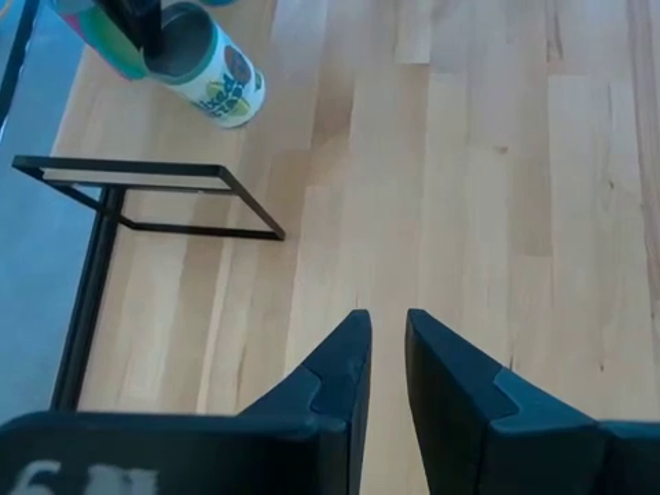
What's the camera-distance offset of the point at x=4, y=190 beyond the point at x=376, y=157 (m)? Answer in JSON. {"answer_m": 1.18}
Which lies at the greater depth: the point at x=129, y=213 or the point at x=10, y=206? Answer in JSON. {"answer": "point at x=10, y=206"}
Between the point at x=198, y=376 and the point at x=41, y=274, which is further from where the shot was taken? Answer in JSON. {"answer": "point at x=41, y=274"}
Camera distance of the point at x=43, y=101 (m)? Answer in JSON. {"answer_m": 1.80}
